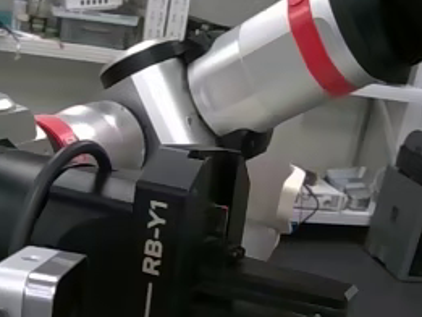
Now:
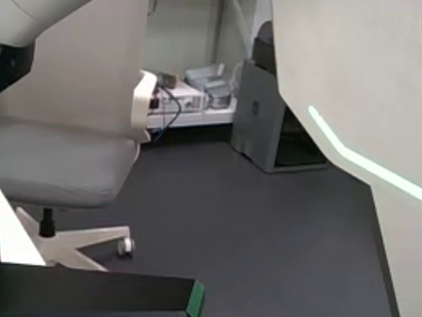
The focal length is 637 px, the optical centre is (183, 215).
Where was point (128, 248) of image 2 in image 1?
out of view
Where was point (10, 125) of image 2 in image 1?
hidden
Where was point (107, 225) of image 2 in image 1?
hidden
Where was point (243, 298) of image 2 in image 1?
out of view
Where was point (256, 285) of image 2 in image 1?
out of view
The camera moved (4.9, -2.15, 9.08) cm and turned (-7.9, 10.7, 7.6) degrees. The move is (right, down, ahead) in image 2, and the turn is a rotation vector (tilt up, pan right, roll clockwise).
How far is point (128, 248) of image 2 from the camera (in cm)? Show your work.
In image 1: out of view, so can't triangulate
Depth by eye ~ 244.8 cm
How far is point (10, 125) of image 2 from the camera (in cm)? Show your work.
In image 1: hidden, so can't triangulate
Depth by eye ~ 195.7 cm
